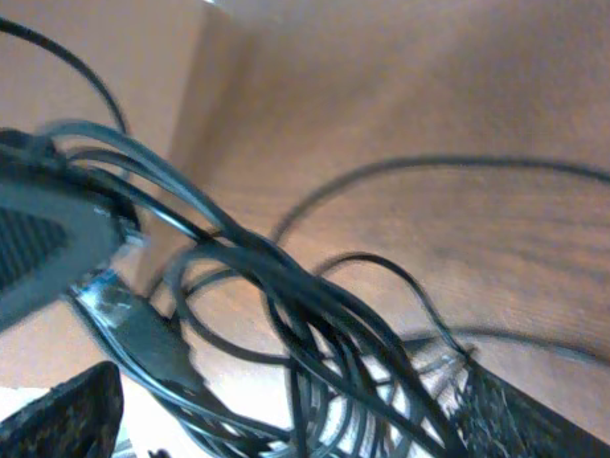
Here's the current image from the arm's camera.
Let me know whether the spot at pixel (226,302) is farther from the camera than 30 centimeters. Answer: Yes.
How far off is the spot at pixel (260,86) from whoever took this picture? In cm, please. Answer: 56.6 centimeters.
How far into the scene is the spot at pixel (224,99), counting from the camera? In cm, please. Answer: 67.3 centimeters.
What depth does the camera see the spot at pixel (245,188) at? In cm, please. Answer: 53.1 centimeters.
